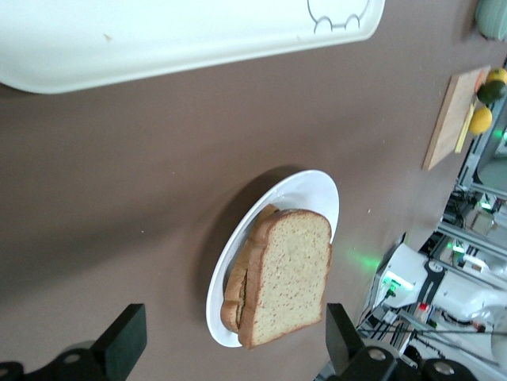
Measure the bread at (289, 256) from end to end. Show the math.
Actual size ≈ 14.0 cm
Opposite edges: (278, 336), (296, 210)
Apparent size = √((296 - 278)² + (336 - 210)²) = 127 px
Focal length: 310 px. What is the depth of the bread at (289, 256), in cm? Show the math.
Distance = focal length · actual size / apparent size = 310 · 14.0 / 127 = 34.2 cm
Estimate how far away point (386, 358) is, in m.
0.101
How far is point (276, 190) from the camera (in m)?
0.291
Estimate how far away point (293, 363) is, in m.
0.620
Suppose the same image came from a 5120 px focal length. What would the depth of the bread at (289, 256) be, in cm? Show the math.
Distance = focal length · actual size / apparent size = 5120 · 14.0 / 127 = 564.4 cm
